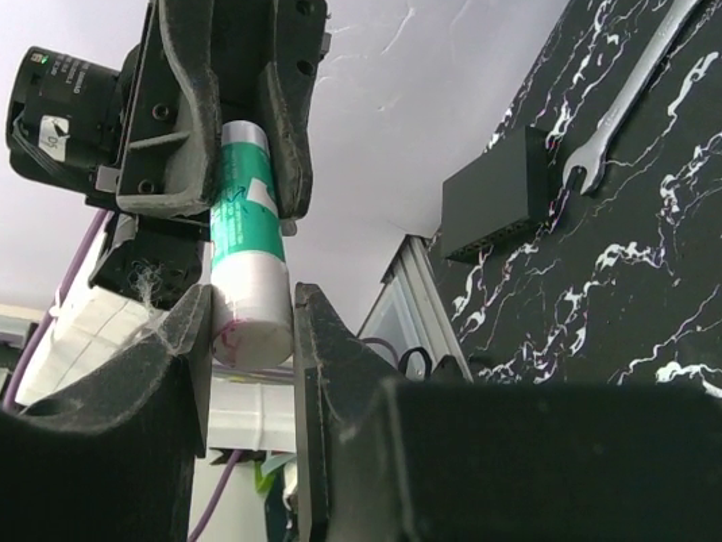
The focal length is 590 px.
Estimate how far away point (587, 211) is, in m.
0.516
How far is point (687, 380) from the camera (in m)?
0.391
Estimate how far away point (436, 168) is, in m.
0.771
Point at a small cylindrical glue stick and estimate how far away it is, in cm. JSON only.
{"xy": [250, 272], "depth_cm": 13.9}
